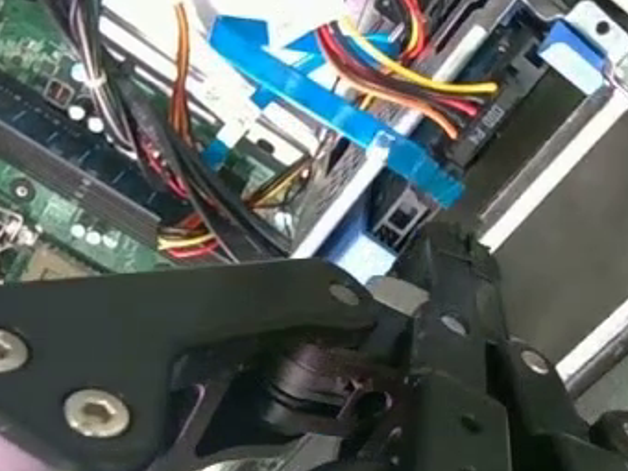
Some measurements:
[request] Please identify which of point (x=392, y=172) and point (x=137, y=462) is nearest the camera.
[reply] point (x=137, y=462)
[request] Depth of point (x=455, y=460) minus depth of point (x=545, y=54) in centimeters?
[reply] -9.6
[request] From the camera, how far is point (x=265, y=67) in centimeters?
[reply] 19.4
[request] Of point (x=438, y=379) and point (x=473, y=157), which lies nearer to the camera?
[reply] point (x=438, y=379)
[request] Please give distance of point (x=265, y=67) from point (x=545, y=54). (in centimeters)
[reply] 7.0
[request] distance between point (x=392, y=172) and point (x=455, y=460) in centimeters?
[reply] 13.7
